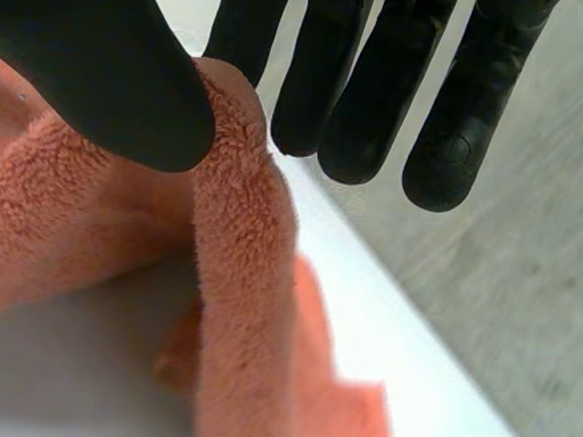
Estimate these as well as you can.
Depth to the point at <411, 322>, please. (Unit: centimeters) Close to 67.4 centimeters.
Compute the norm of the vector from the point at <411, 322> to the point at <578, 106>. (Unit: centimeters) Around 33.2 centimeters.
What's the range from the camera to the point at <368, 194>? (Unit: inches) It's 30.8 inches away.
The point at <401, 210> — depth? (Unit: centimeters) Around 74.7 centimeters.
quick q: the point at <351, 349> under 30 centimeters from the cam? No.
